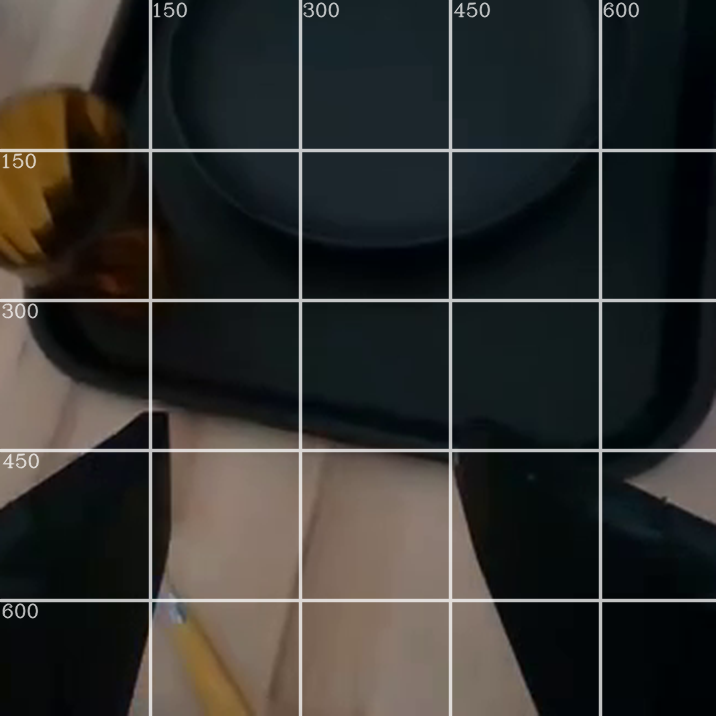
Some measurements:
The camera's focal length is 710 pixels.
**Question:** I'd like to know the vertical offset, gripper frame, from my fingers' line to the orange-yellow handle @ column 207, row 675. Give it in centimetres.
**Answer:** 20.2 centimetres down

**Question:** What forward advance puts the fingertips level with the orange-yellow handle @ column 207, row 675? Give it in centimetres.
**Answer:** 15.1 centimetres

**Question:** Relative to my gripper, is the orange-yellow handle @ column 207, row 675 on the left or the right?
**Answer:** left

